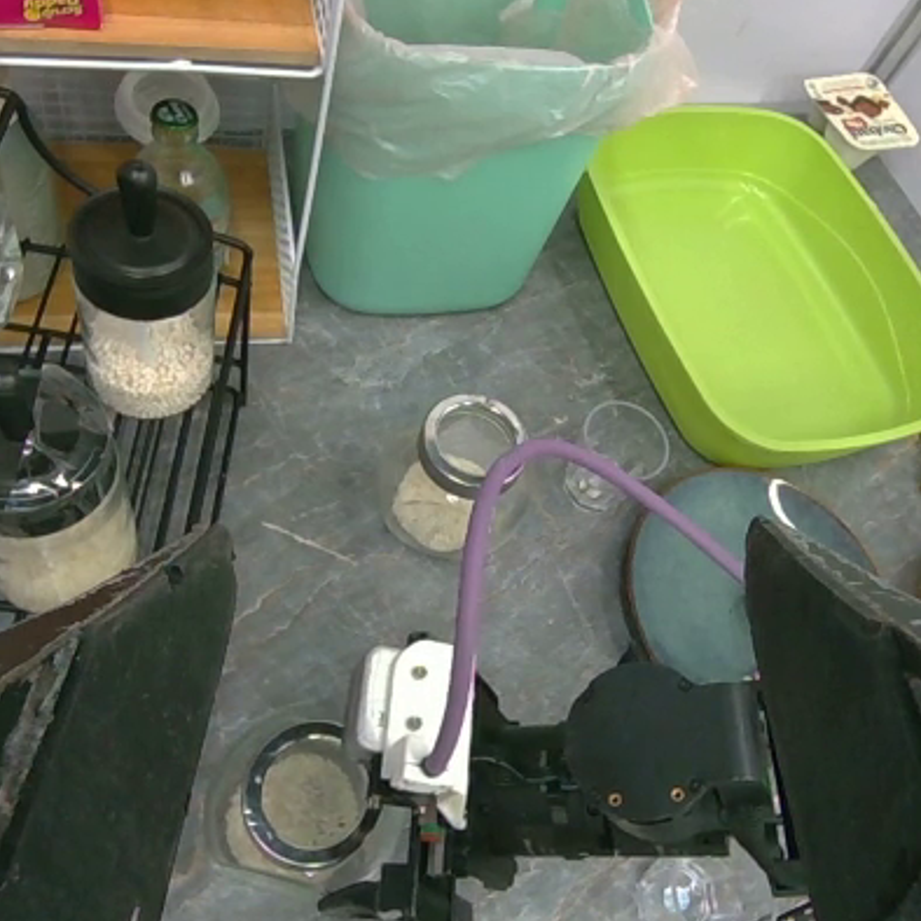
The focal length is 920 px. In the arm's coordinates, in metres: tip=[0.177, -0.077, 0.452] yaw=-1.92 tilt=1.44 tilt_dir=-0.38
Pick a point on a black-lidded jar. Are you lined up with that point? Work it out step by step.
Black-lidded jar: pixel (141, 244)
Where the gripper would land, going straight down: (302, 872)
Gap right in the image ≈ -0.109 m
Gap up in the image ≈ 0.217 m
Image right, in the arm's axes = (cos(yaw), sin(yaw)) = (cos(-1.92), sin(-1.92)) = (-0.342, -0.940)
Image up, in the arm's axes = (-sin(yaw), cos(yaw)) = (0.940, -0.342)
Move = gap right × image right + gap up × image up = -0.109 × (-0.342, -0.940) + 0.217 × (0.940, -0.342) = (0.241, 0.028) m
Target = tip + move = (0.177, -0.077) + (0.241, 0.028) = (0.418, -0.049) m
Length of the move = √(0.241² + 0.028²) = 0.243 m
Lined up (within 0.02 m)? 0.243 ≥ 0.02, so no
